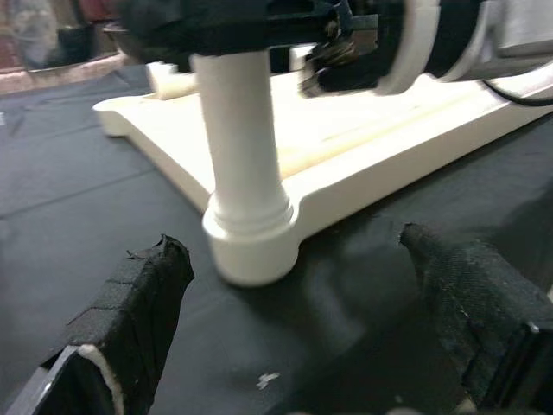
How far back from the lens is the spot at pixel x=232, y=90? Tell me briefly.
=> Roughly 14.7 centimeters.
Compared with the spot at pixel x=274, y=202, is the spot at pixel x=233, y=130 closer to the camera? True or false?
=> True
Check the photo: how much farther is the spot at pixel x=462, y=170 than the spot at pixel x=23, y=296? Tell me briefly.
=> Close to 9.1 centimeters.
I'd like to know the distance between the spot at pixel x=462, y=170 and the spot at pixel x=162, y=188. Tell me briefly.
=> Somewhere around 26.8 centimeters.
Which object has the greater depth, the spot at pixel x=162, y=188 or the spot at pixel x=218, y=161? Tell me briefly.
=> The spot at pixel x=162, y=188 is further away.
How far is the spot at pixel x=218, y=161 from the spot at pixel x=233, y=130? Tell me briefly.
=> Straight line: 2.1 centimeters.
